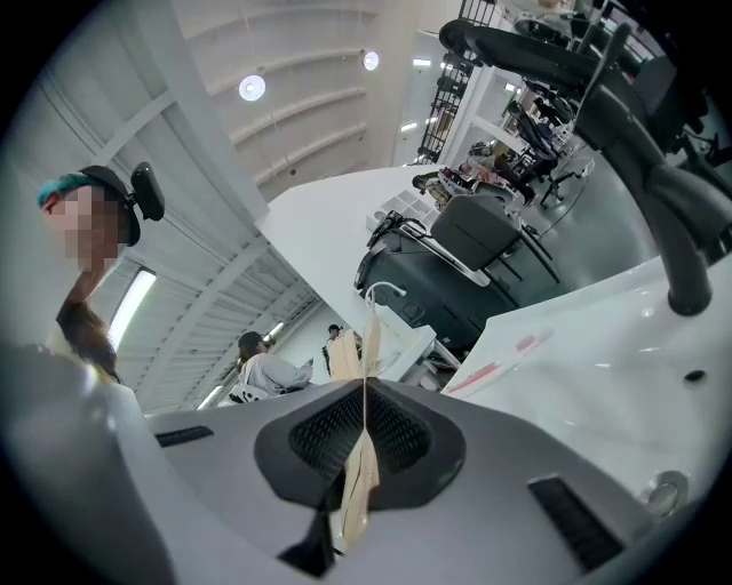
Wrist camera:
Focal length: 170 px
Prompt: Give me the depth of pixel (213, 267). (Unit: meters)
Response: 1.76 metres

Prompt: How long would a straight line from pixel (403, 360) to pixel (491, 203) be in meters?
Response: 0.88 metres

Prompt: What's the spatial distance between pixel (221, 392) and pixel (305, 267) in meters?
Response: 4.55 metres

